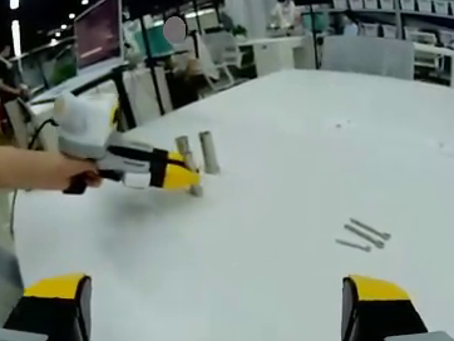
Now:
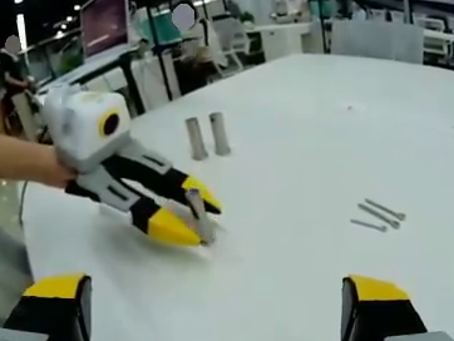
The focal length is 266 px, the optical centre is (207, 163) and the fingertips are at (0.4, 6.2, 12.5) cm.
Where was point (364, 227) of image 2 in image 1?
[348, 247]
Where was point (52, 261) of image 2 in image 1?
[44, 269]
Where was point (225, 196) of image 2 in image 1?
[214, 214]
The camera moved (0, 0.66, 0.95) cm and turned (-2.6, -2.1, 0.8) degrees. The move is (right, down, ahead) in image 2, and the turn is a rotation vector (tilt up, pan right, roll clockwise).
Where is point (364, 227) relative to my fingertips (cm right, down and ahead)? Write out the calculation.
In image 1: (348, 247)
Lens distortion: too large to triangulate
Estimated depth ≈ 22.4 cm
Right of the camera ≈ 15.4 cm
Down from the camera ≈ 6.4 cm
From the fingertips = (right, down, depth) - fingertips = (15.4, 6.4, 22.4) - (0.4, 6.2, 12.5) = (15.0, 0.2, 9.9) cm
Between the fingers? no
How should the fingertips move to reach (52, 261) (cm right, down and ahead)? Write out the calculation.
In image 1: (44, 269)
Lens distortion: too large to triangulate
Estimated depth ≈ 27.0 cm
Right of the camera ≈ -19.1 cm
Down from the camera ≈ 12.1 cm
From the fingertips = (right, down, depth) - fingertips = (-19.1, 12.1, 27.0) - (0.4, 6.2, 12.5) = (-19.5, 5.9, 14.5) cm
Between the fingers? no
